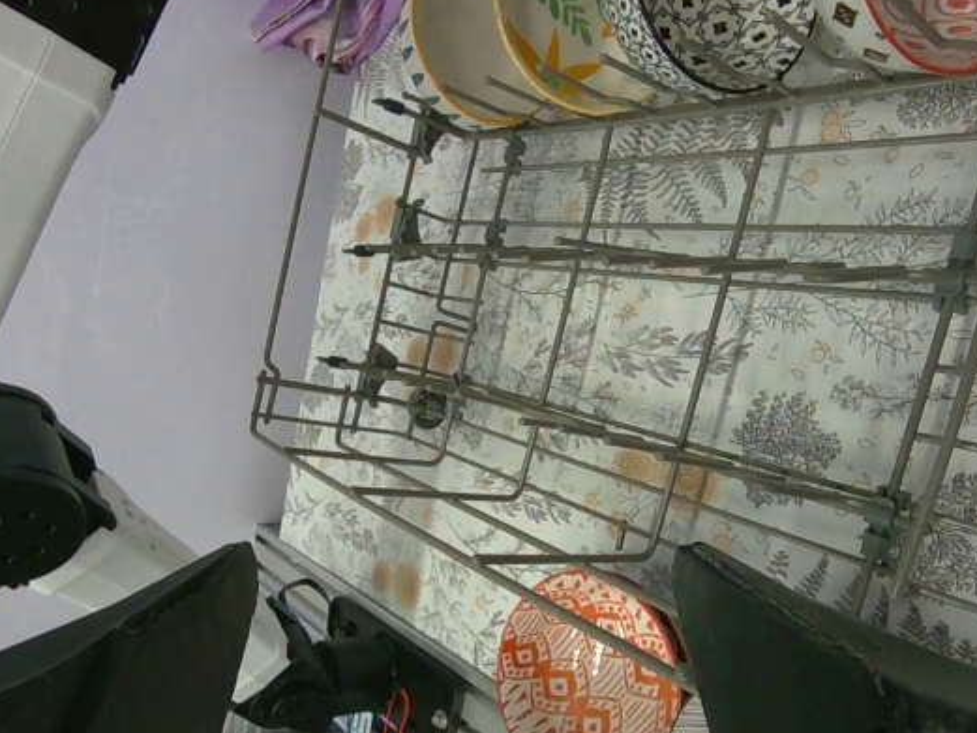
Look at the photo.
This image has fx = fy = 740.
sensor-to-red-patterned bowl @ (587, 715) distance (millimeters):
428
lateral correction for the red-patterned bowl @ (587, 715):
right
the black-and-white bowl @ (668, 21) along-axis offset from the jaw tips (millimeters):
310
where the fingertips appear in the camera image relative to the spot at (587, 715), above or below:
above
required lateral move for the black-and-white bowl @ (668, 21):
right
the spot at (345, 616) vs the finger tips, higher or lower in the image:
lower
